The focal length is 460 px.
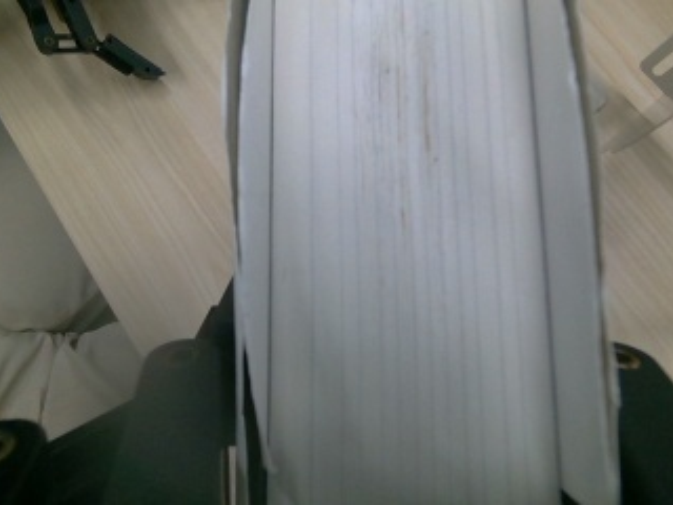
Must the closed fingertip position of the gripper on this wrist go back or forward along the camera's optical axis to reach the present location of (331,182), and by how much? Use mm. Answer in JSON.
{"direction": "back", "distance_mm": 44}

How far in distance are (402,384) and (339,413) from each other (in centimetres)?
1.0

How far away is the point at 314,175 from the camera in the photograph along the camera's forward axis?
0.069 meters

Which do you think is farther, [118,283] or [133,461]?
[118,283]

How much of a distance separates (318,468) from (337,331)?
2.0 centimetres

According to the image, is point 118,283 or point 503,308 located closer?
point 503,308

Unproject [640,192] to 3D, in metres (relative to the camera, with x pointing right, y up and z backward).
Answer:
(0.190, 0.037, -0.286)

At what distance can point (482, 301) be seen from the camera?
0.066 meters

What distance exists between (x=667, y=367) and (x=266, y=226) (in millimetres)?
298

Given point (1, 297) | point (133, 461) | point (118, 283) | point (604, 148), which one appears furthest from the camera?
point (1, 297)

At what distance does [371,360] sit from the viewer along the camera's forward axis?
0.218ft

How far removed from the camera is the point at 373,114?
69 millimetres

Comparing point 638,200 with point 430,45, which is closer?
point 430,45

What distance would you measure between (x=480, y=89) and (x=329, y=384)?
4.9cm

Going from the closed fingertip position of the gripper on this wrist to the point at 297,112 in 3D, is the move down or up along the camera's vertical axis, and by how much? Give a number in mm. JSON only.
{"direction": "up", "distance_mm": 28}

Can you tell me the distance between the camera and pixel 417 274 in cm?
6.7

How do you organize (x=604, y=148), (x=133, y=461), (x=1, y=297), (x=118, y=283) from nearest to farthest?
1. (x=133, y=461)
2. (x=604, y=148)
3. (x=118, y=283)
4. (x=1, y=297)

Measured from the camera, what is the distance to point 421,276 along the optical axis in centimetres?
6.7

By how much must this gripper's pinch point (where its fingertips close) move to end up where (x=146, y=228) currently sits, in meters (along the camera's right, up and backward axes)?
(-0.135, 0.023, -0.191)

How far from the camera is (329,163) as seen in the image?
0.226ft

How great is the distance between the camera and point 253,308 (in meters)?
0.068

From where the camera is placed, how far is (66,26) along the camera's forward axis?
0.293 metres

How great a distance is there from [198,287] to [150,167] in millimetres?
91

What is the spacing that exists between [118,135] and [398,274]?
308 mm

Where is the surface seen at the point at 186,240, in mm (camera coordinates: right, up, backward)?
(-99, 8, -301)

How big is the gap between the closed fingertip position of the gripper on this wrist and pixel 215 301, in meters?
0.201

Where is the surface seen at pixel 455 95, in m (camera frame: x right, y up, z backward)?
(0.018, 0.024, -0.069)
